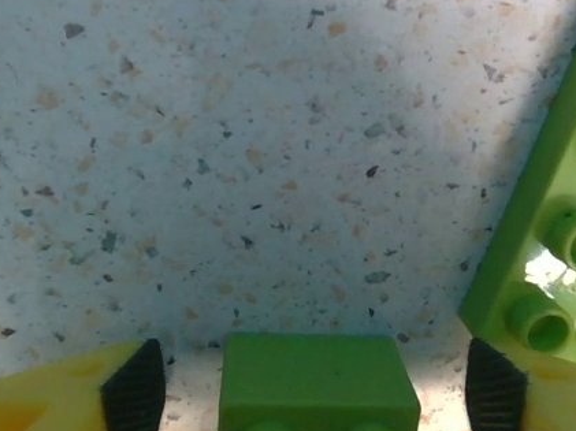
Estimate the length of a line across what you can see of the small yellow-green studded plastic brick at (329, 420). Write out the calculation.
Physical size ~ 3.1 cm
Opposite edges: (218, 417), (418, 423)
Size in pixels = sqrt((418 - 218)**2 + (423 - 417)**2) = 200 px
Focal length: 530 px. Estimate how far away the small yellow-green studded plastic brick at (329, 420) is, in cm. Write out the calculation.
Distance from the camera = focal length * physical size / size in pixels = 530 * 3.1 / 200 = 8.2 cm
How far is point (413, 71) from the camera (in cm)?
8.7
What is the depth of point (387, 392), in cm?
8.4
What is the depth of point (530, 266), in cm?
8.9
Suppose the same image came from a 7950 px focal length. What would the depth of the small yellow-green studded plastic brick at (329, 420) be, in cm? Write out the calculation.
Distance from the camera = focal length * physical size / size in pixels = 7950 * 3.1 / 200 = 123.2 cm
